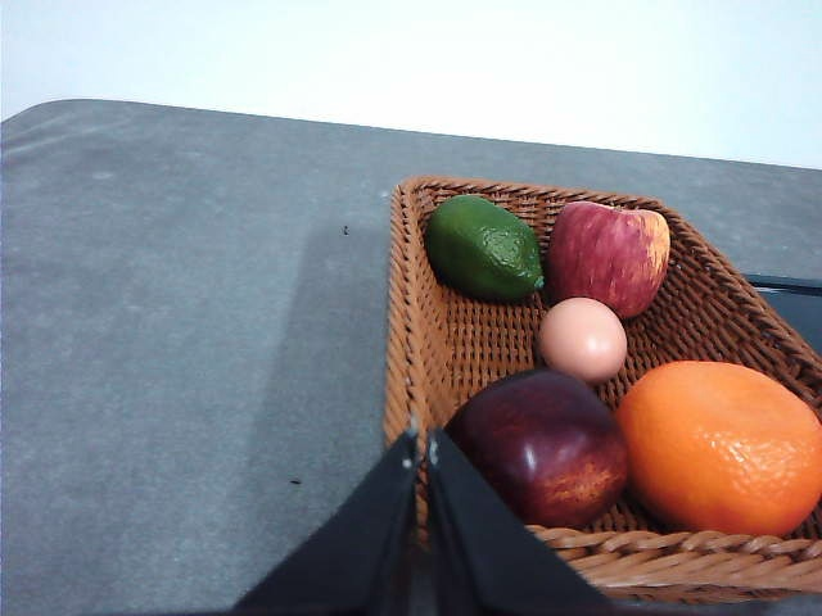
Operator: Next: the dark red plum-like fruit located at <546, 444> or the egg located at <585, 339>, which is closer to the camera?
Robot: the dark red plum-like fruit
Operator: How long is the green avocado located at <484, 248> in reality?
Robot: 3.2 inches
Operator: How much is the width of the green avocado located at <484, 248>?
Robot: 2.3 inches
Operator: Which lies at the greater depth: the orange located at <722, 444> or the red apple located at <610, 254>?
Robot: the red apple
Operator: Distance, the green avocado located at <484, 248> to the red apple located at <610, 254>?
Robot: 2.8 inches
